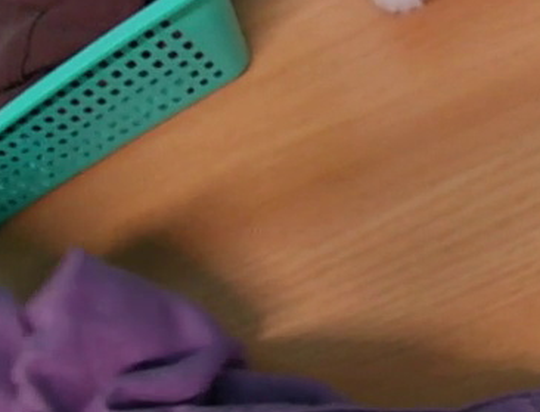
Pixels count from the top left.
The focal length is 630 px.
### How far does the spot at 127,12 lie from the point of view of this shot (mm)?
328mm.

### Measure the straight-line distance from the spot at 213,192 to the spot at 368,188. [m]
0.096m.

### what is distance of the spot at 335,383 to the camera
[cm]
28.8cm.

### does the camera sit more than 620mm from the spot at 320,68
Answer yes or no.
No.

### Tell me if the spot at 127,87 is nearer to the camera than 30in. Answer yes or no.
Yes.

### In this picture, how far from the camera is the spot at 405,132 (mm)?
329mm.

